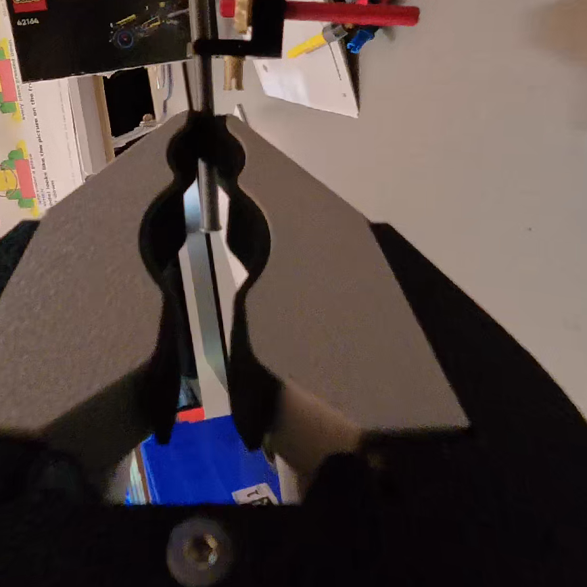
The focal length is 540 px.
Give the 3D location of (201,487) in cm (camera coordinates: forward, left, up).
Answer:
(47.8, 8.0, -14.9)

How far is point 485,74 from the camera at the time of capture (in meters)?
0.167

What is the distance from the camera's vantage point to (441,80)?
0.184 m

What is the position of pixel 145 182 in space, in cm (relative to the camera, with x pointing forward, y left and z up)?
(10.1, 2.9, 2.2)

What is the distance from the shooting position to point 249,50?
122 millimetres

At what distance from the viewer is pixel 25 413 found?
6.6 centimetres

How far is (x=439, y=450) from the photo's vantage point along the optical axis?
0.234 ft

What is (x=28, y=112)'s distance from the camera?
0.412 metres

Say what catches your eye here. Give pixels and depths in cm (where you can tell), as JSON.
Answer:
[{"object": "thin grey axle", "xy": [207, 182]}, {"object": "red axle", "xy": [350, 12], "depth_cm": 13.1}]

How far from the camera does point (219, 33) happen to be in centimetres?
35.3

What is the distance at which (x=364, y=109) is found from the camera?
22.9 centimetres
